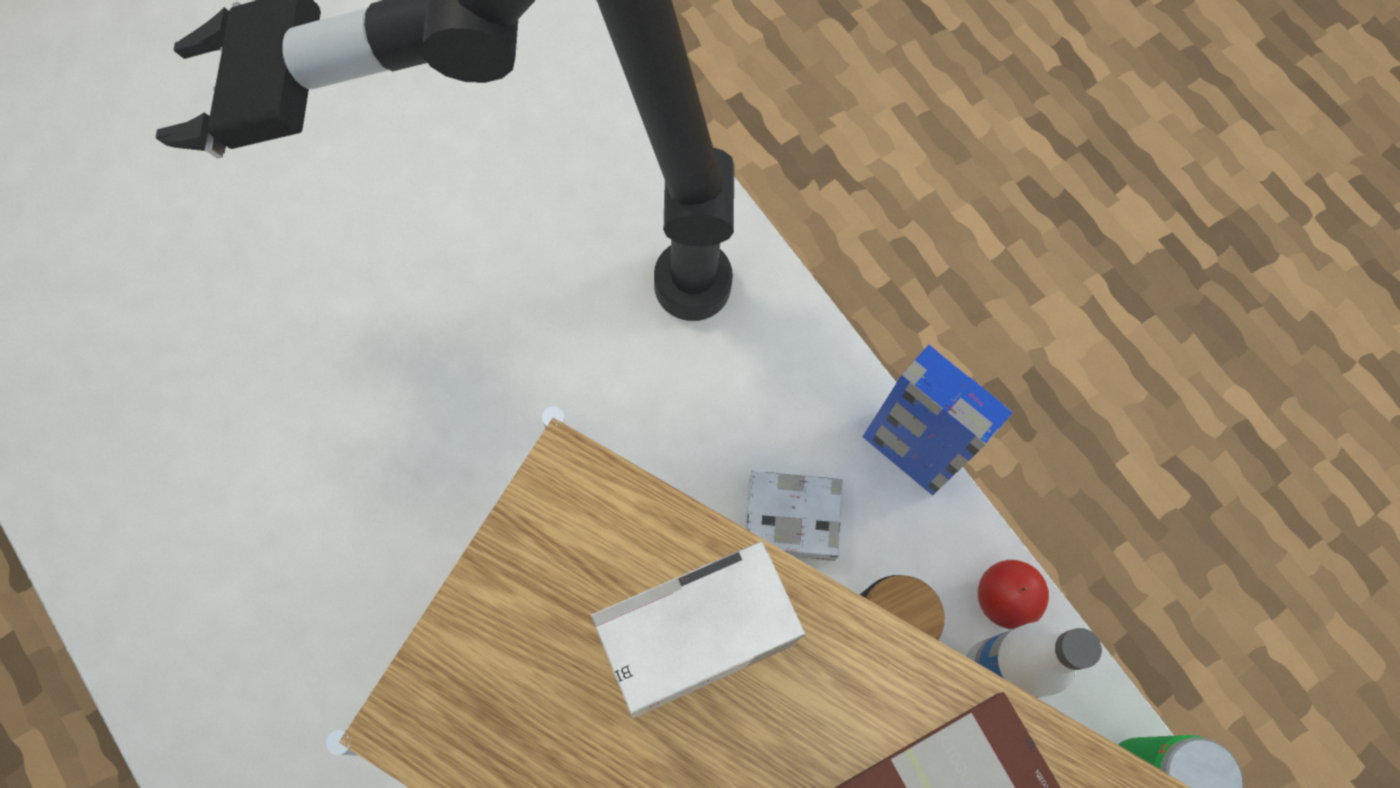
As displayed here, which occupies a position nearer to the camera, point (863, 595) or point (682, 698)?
point (682, 698)

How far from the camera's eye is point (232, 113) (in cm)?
79.2

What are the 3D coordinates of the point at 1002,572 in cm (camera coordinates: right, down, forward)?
(28.1, 16.6, 104.1)

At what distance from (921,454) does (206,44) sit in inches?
27.31

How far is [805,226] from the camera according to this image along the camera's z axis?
1910 mm

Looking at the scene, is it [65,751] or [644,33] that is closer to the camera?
[644,33]

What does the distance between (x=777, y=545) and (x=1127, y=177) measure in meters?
1.237

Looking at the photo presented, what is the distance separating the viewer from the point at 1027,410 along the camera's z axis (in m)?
1.822

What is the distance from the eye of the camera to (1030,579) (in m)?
1.034

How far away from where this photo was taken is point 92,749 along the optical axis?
1.610 meters

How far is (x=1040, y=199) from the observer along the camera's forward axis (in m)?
1.943

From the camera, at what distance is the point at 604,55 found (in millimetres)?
1260

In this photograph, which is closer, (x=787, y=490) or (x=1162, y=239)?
(x=787, y=490)

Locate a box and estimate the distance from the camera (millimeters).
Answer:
[697,628], 644 millimeters

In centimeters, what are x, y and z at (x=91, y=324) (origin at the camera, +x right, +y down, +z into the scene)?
(-61.8, -7.1, 114.0)

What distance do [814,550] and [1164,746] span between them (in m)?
0.341

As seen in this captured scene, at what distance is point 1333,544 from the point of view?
177.1 cm

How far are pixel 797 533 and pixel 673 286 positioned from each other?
0.278 meters
